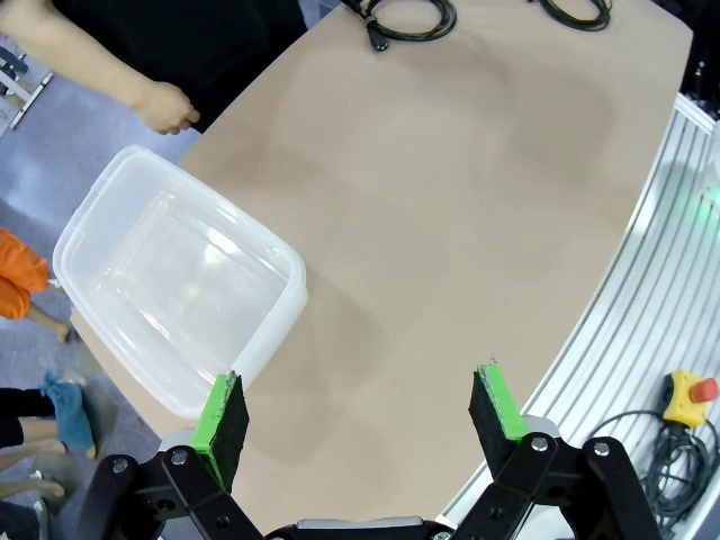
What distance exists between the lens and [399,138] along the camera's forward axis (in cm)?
54.1

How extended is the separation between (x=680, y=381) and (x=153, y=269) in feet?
2.69

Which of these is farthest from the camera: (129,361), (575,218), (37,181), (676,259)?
(37,181)

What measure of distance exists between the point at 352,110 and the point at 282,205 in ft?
0.58

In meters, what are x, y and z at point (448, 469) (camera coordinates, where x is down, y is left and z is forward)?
(0.222, -0.104, 0.428)

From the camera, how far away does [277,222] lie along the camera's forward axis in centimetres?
53.3

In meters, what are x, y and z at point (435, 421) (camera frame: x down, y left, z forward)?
(0.166, -0.089, 0.444)

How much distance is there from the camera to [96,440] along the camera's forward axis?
4.602 ft

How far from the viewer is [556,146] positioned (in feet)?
1.67

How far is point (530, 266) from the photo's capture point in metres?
0.47

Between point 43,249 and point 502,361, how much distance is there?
88.74 inches

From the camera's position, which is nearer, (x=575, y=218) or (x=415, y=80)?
(x=575, y=218)

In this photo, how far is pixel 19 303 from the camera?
118.1 cm

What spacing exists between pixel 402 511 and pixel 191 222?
470 mm

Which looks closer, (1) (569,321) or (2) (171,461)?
(2) (171,461)

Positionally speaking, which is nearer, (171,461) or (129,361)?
(171,461)

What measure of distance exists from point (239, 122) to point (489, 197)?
39.2 centimetres

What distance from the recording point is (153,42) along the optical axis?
53.7cm

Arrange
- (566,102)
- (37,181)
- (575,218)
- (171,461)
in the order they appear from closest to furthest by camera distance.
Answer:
(171,461)
(575,218)
(566,102)
(37,181)

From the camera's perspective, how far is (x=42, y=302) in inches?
63.85

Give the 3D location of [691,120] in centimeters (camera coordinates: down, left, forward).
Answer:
(-34.7, -73.9, 63.7)

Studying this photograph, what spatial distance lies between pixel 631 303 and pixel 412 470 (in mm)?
460

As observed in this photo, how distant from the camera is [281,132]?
1.871 ft
